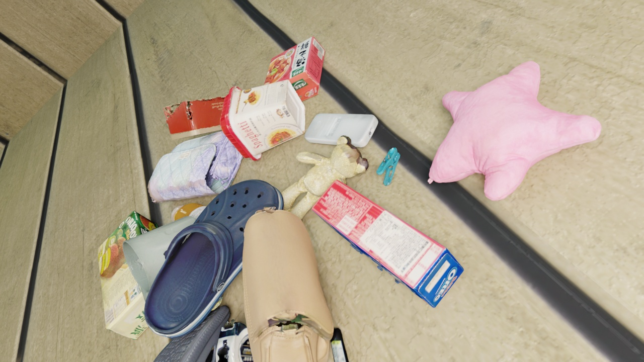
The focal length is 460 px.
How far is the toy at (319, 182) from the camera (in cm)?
67.9
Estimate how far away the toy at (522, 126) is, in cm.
53.4
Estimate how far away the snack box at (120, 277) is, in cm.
85.2
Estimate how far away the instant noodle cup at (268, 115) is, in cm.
83.2
